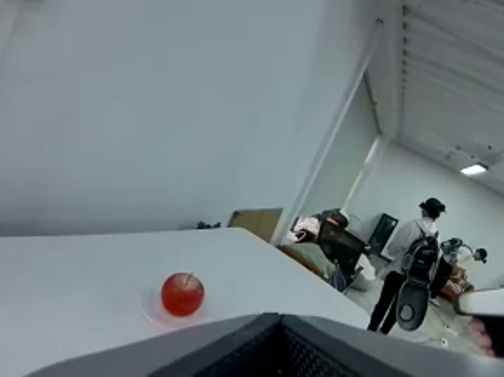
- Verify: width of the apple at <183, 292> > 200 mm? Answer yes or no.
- no
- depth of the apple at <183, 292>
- 429 mm
